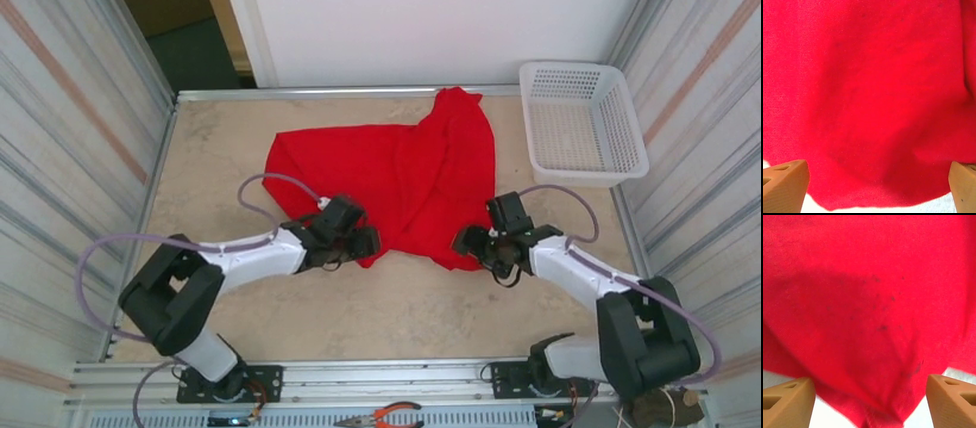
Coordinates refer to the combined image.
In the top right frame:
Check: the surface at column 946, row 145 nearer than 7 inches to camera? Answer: Yes.
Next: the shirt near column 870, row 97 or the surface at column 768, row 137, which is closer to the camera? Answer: The shirt near column 870, row 97.
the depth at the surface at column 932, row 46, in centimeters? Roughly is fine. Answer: 9 centimeters.
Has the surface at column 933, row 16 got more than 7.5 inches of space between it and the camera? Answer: No.
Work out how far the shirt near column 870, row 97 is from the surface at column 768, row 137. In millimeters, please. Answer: 104 millimeters.
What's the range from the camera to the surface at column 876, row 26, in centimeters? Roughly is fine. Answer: 10 centimeters.
